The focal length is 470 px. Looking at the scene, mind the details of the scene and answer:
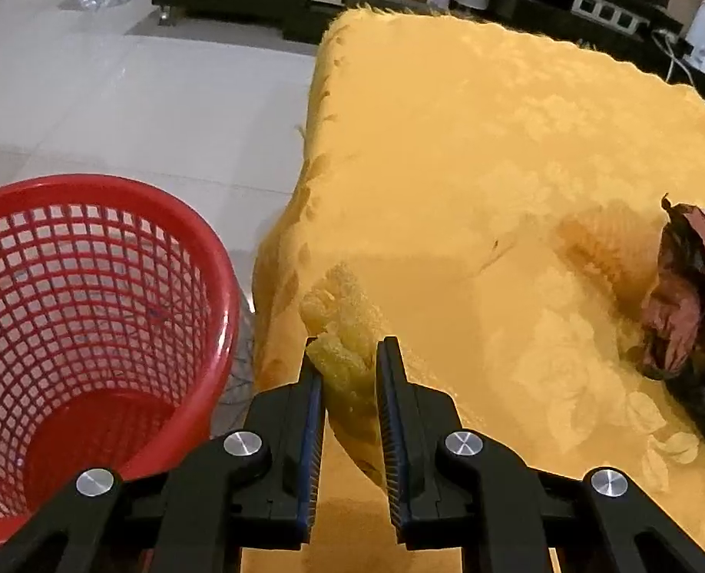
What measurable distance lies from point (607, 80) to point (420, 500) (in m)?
0.66

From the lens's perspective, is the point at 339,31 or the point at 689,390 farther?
the point at 339,31

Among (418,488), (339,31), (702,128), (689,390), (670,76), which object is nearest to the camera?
(418,488)

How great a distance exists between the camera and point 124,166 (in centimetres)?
83.6

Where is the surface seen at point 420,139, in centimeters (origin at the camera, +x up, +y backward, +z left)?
(10.6, -33.2, -5.0)

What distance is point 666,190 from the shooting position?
1.227 ft

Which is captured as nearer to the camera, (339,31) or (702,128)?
(339,31)

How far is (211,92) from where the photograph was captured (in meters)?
1.05

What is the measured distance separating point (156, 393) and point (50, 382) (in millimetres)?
84

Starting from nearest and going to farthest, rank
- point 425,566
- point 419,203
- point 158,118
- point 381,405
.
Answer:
1. point 381,405
2. point 425,566
3. point 419,203
4. point 158,118

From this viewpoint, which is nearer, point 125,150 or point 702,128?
point 702,128

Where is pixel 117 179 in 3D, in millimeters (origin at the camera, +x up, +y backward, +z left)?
(57, -237, 131)

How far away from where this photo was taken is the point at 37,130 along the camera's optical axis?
0.87 m

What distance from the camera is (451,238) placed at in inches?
10.53

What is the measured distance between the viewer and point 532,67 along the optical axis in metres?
0.49

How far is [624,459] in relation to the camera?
192 mm

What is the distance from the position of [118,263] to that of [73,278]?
3.9cm

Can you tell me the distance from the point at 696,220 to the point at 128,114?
1091mm

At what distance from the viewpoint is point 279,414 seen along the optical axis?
0.10m

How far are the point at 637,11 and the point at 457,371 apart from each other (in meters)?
1.52

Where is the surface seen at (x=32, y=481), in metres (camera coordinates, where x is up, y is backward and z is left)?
(-0.147, -0.264, 0.227)

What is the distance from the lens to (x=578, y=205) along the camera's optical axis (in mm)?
319

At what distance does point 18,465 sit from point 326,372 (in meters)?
0.30
